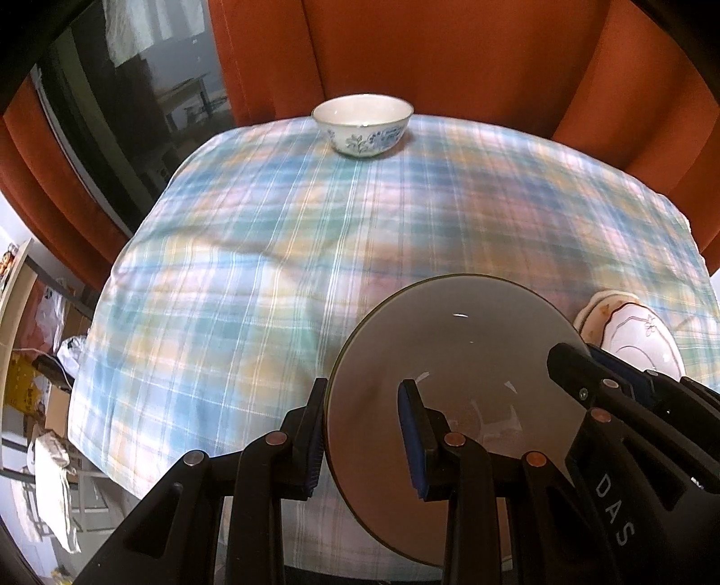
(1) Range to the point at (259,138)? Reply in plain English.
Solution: I'd say 37.4 cm.
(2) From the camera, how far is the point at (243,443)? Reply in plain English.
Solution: About 17.8 cm.
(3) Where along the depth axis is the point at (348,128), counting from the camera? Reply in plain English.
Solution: Looks like 25.1 cm.
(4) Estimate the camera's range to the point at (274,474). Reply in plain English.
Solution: Depth: 6.1 cm.
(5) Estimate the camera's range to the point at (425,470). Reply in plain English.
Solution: That's 6.3 cm.
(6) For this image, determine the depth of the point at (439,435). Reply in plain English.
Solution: The depth is 7.3 cm.
